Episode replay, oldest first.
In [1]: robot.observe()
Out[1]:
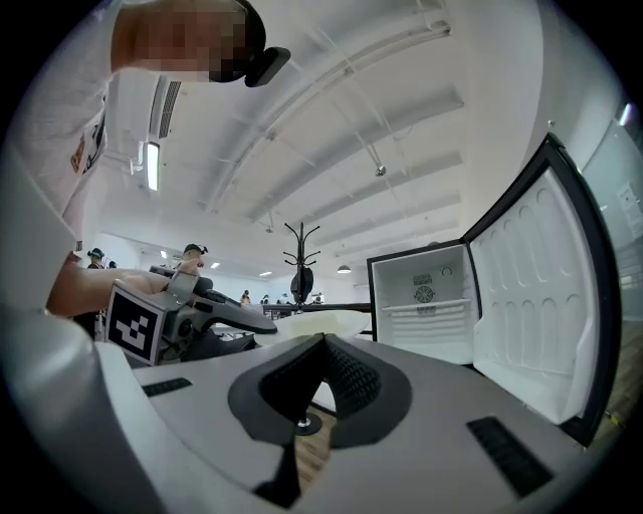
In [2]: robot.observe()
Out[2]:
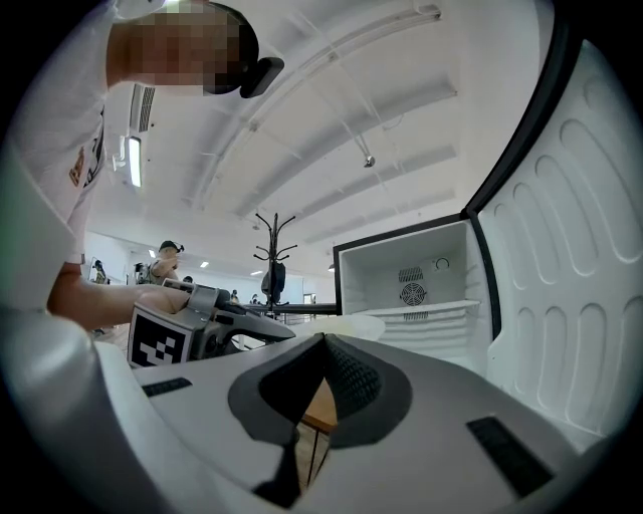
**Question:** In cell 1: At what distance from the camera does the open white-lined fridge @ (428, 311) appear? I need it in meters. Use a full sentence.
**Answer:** From where the picture was taken, the open white-lined fridge @ (428, 311) is about 0.69 m away.

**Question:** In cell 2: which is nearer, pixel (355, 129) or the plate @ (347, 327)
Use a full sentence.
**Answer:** Depth-wise, of pixel (355, 129) and the plate @ (347, 327), the nearer is the plate @ (347, 327).

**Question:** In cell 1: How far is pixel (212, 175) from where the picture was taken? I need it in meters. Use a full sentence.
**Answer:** The camera sees pixel (212, 175) at a depth of 3.01 m.

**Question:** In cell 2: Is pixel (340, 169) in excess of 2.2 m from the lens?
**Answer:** yes

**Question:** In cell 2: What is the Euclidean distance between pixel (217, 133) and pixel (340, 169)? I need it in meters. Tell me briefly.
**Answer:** Straight-line distance, pixel (217, 133) to pixel (340, 169): 2.77 m.

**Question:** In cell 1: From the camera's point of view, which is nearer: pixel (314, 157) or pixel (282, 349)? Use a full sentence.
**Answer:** Pixel (314, 157) and pixel (282, 349) differ in depth, and the closer of them is pixel (282, 349).

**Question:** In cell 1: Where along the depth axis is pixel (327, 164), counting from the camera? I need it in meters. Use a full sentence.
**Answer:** The range from the camera to pixel (327, 164) is 3.22 m.

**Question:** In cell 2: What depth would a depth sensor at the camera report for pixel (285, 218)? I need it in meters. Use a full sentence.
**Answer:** From the lens, pixel (285, 218) is about 4.97 m away.

